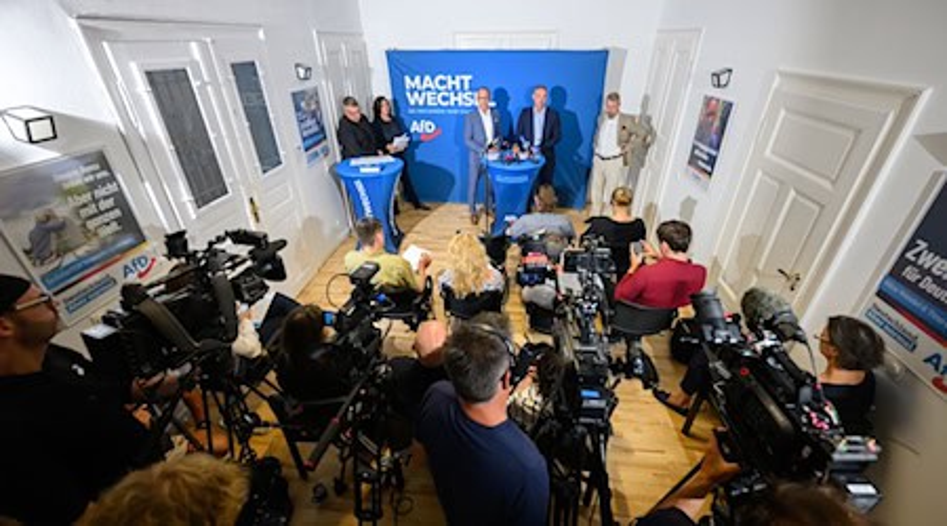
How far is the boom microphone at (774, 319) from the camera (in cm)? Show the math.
Edges: (741, 313), (805, 333)
Actual span parallel to the image plane ≈ 26.4 cm
Span in the image = √((805 - 741)² + (333 - 313)²) = 67 px
Focal length ≈ 380 px
Depth = focal length · actual span / span in the image = 380 · 26.4 / 67 = 149.7 cm
